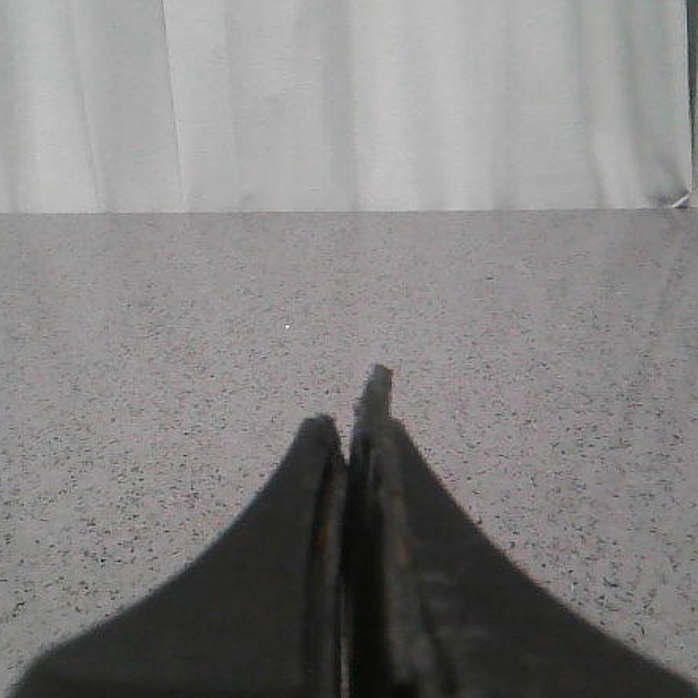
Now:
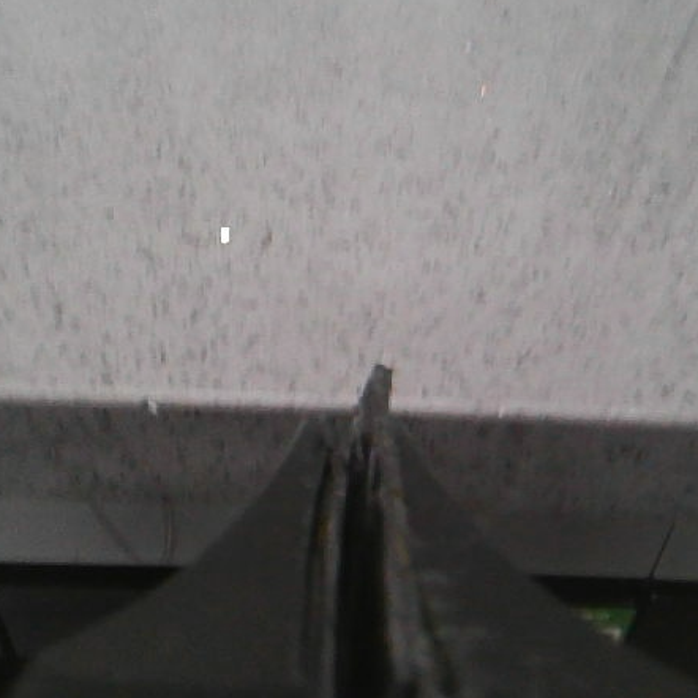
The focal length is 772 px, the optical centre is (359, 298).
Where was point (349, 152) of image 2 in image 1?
hidden
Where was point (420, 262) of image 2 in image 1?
hidden
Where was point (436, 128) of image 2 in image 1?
hidden
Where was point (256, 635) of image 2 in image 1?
on the gripper
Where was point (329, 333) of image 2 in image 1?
out of view
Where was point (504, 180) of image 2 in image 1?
hidden
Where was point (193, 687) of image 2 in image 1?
on the gripper
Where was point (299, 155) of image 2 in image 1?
hidden
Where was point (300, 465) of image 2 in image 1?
on the gripper
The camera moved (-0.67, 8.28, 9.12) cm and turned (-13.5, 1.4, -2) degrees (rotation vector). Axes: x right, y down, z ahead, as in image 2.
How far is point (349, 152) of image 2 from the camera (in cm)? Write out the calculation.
Match in image 1: hidden, so can't triangulate
Depth ≈ 28.1 cm
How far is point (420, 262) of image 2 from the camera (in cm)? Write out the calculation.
Match in image 1: hidden, so can't triangulate
Depth ≈ 22.4 cm
